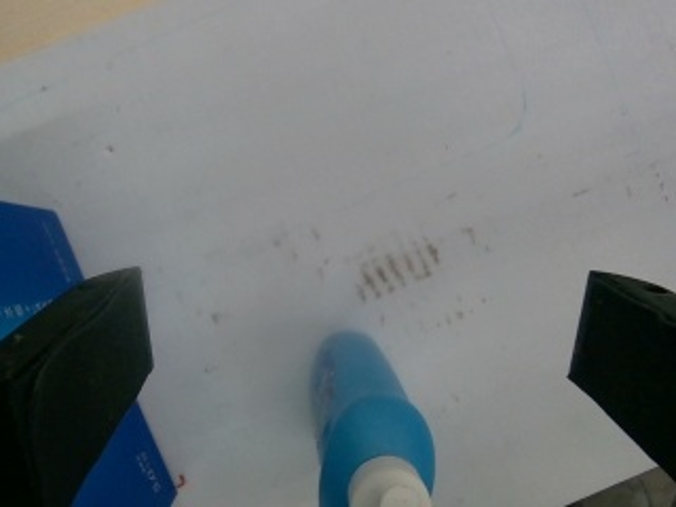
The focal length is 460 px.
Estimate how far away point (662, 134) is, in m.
0.371
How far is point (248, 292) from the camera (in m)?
0.365
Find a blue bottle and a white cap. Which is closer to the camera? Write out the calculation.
Blue bottle: pixel (372, 434), depth ≈ 20.0 cm
White cap: pixel (385, 482), depth ≈ 17.9 cm
Depths: 17.9 < 20.0
Answer: white cap
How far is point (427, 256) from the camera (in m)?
0.369
